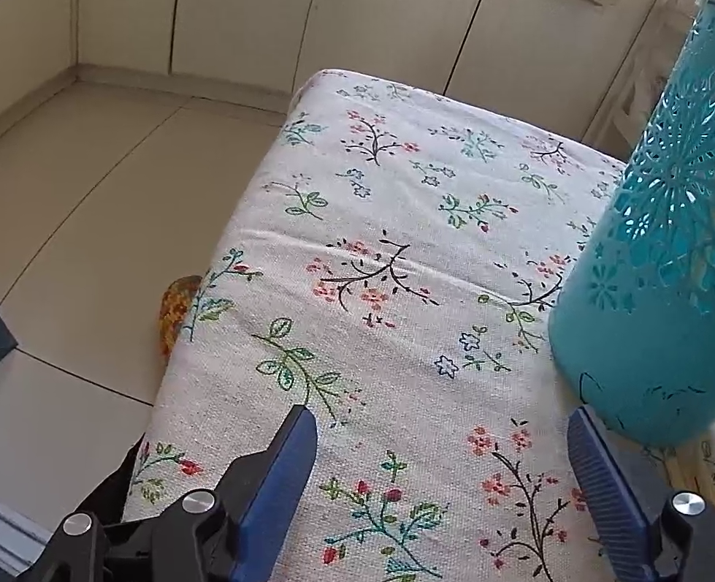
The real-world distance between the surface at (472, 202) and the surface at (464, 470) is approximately 158 mm.
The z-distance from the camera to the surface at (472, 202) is 246 mm.
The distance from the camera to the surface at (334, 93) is 297 mm.
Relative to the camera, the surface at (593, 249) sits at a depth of 161 mm.
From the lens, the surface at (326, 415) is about 143 mm away.
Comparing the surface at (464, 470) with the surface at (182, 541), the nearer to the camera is the surface at (182, 541).
